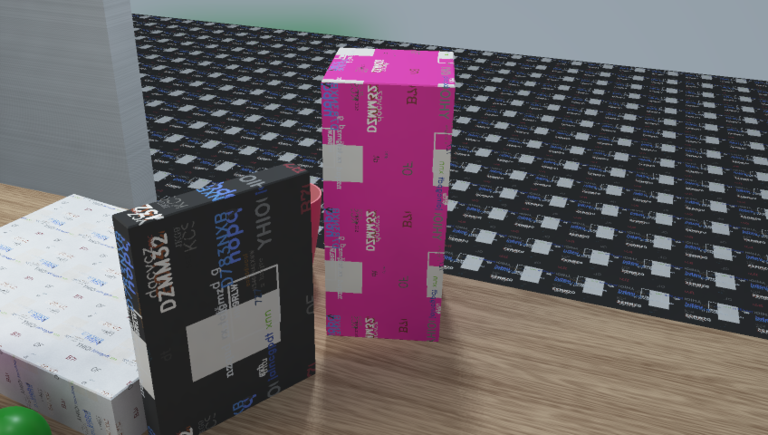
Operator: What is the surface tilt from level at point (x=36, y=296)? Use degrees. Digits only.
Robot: 0
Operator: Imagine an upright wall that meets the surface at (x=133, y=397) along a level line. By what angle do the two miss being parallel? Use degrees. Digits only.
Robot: 0
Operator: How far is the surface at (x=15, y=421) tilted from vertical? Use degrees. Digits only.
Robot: 67
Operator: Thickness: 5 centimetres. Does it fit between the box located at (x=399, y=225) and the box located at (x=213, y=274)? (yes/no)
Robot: No
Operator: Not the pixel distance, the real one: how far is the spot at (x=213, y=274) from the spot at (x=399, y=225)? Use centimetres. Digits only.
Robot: 14
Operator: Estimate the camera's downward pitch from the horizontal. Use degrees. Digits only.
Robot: 27
